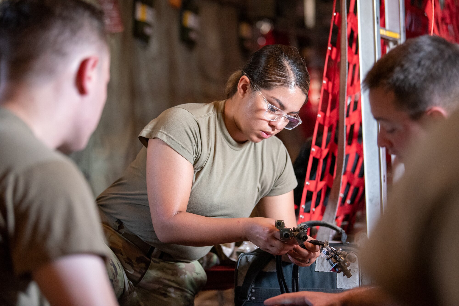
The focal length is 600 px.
how wide is the tan military t-shirt at [212, 172], more than 0.2 m? Reply YES or NO. -> YES
What distance separates the tan military t-shirt at [212, 172] from the clear safety glasses at [277, 112]? Answer in a sentence. -> It's about 0.21 m.
What's your best estimate of how long the clear safety glasses is? Answer in a sentence. -> My estimate is 0.17 m.
